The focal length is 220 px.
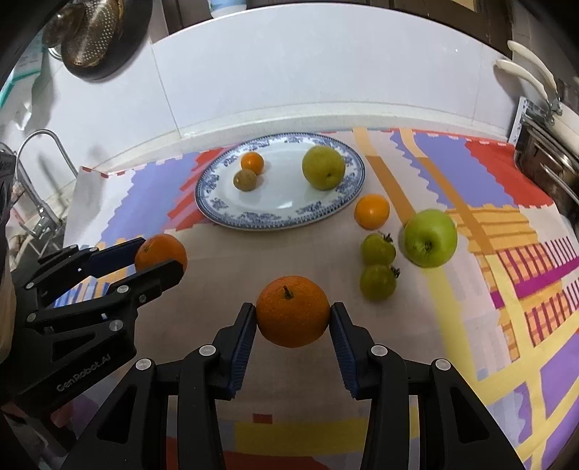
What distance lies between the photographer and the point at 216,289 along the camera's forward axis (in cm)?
18.6

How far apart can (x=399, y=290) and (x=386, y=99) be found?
0.329 metres

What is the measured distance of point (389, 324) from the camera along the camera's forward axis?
0.491 ft

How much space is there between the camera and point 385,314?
0.509 ft

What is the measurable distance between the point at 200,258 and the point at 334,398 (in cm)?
17.4

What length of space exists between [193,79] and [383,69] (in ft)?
1.024

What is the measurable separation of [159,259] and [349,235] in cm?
16.4

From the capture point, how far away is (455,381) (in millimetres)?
51

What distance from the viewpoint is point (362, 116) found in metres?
0.315

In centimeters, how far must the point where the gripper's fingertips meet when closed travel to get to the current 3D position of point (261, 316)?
3.0

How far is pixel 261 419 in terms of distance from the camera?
11.7 centimetres

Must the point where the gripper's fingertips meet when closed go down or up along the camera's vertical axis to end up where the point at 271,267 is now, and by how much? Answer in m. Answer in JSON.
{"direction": "up", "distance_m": 0.020}

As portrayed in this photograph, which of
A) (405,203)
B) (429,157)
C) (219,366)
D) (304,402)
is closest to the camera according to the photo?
(219,366)

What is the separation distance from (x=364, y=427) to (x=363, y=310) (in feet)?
0.292

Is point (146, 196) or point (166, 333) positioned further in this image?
point (146, 196)

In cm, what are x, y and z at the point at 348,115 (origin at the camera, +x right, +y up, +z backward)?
(9.3, 22.2, -31.5)

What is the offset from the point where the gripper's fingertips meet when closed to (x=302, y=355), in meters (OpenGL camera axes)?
(0.006, -0.039, -0.015)

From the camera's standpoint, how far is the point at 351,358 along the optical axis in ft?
0.239

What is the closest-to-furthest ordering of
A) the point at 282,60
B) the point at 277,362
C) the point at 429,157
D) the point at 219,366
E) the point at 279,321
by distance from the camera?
the point at 219,366 < the point at 279,321 < the point at 277,362 < the point at 282,60 < the point at 429,157

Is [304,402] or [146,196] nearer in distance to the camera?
[304,402]

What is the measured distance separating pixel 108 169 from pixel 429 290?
0.608m

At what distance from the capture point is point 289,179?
0.271 m

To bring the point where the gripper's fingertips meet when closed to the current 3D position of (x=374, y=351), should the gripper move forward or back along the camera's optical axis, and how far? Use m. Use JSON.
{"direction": "back", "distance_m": 0.056}

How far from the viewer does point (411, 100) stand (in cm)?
29.1

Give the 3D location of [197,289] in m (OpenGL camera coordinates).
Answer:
(-0.087, -0.037, -0.187)

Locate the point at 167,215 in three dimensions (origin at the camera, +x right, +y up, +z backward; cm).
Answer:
(-16.8, 4.4, -26.4)
